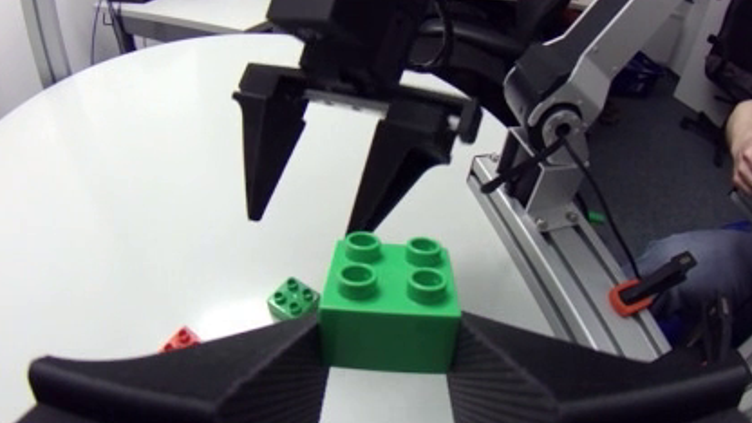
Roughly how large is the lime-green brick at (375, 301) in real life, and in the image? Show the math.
Real size ≈ 3.3 cm
Opposite edges: (322, 296), (459, 310)
Size in the image = sqrt((459 - 322)^2 + (310 - 296)^2) = 138 px
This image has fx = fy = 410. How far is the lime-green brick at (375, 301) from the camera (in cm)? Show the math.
Depth = focal length * real size / size in the image = 410 * 3.3 / 138 = 9.8 cm
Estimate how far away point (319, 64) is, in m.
0.219
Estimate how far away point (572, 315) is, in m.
0.301
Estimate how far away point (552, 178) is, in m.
0.348
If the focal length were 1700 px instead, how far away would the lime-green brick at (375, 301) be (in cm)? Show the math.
Depth = focal length * real size / size in the image = 1700 * 3.3 / 138 = 40.7 cm
